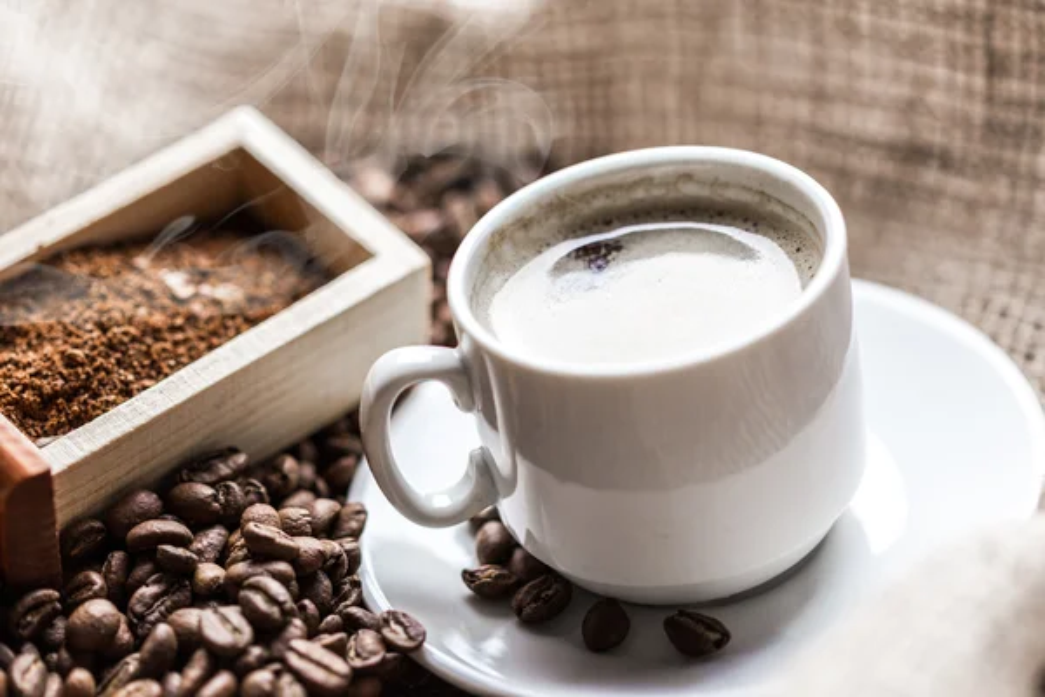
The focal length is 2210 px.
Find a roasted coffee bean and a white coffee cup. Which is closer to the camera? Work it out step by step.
Roasted coffee bean: pixel (215, 467), depth: about 39.9 cm
White coffee cup: pixel (652, 422), depth: about 34.2 cm
Comparison: 34.2 < 39.9
Answer: white coffee cup
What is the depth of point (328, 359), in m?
0.42
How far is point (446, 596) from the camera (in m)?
0.39
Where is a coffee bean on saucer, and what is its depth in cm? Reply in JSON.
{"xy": [695, 633], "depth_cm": 36.2}
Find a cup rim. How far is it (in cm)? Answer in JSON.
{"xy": [617, 166], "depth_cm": 38.6}
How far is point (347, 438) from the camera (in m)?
0.43
